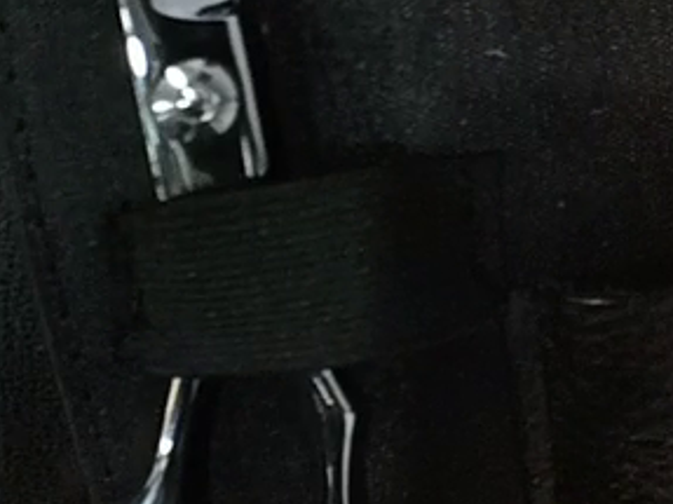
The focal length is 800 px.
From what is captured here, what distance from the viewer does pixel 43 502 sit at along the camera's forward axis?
89mm

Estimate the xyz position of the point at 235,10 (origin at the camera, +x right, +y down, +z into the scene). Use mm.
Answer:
(-10, -24, 75)

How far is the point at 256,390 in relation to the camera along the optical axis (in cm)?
8.9

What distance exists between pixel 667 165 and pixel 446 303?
2.9cm

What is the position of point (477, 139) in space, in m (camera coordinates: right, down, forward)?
(0.014, -0.011, 0.081)

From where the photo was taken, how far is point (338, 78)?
7.8 cm

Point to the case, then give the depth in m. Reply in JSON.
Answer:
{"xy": [596, 90], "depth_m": 0.080}

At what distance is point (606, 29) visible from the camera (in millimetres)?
78

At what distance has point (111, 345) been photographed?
84mm

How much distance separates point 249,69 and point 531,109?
2.9cm

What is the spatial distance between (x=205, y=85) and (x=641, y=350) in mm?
56

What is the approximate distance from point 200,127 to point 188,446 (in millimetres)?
37

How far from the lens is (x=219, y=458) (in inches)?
3.62

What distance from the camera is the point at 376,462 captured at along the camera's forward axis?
0.094m

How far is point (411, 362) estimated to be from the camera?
0.089 meters

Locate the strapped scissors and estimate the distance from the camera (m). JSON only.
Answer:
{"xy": [179, 19], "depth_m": 0.075}
